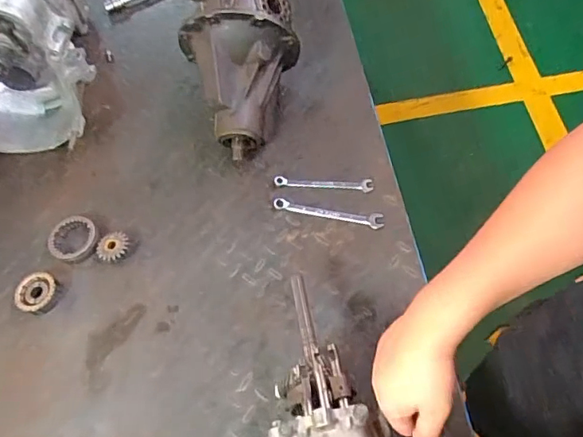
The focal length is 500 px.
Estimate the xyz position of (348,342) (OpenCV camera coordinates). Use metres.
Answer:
(0.079, 0.167, 0.685)

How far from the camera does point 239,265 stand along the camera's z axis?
756 mm

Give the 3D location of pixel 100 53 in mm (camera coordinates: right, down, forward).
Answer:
(-372, -324, 984)

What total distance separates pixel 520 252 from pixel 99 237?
62.1 centimetres

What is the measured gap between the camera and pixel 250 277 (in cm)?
74.5

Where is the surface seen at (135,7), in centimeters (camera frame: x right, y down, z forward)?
(-33.4, -45.5, 106.8)

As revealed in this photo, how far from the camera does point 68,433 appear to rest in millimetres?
687

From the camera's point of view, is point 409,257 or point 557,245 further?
point 409,257

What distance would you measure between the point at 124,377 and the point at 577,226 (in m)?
0.597

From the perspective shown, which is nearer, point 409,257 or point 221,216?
point 409,257

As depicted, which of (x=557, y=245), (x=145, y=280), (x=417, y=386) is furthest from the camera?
(x=145, y=280)

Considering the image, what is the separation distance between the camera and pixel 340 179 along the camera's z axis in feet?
2.593

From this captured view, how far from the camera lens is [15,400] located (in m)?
0.711

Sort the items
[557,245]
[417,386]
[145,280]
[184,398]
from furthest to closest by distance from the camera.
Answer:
[145,280] > [184,398] > [417,386] > [557,245]

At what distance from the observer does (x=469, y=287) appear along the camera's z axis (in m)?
0.423

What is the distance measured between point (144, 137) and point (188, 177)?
133mm

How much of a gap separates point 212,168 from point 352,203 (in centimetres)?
23.6

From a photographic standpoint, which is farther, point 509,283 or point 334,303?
point 334,303

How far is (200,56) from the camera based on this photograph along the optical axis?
77.7 cm

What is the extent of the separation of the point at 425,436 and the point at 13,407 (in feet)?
1.808

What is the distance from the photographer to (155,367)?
71.6 cm

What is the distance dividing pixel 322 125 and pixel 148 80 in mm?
344

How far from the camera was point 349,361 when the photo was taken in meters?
0.670
